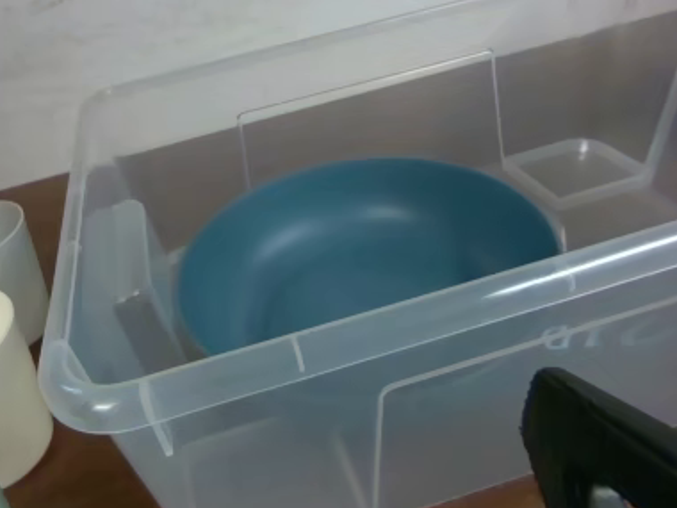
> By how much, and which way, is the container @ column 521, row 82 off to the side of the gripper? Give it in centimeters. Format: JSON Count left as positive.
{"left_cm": -19.7}
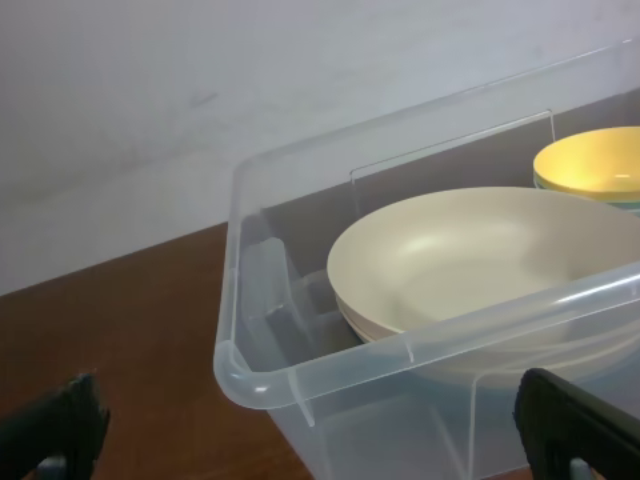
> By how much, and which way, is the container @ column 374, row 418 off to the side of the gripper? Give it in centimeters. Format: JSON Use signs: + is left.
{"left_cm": -2.6}
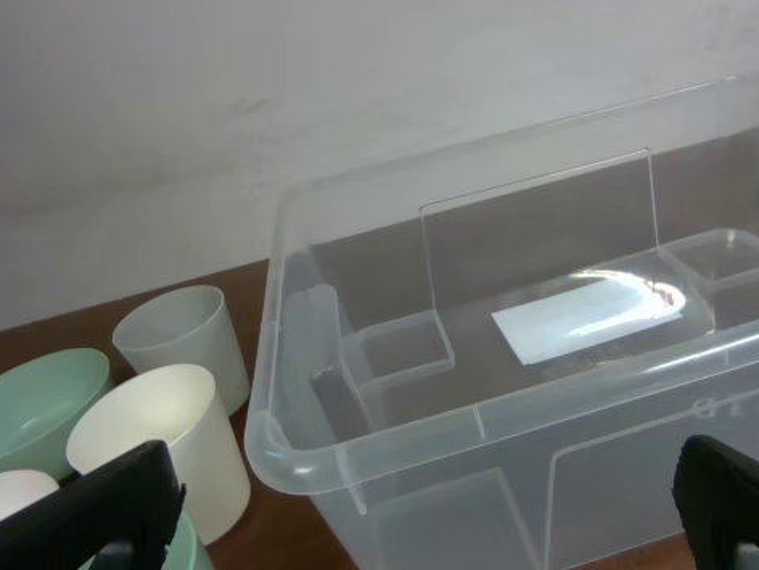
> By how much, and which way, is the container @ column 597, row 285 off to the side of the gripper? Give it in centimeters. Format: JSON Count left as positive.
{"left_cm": -13.5}
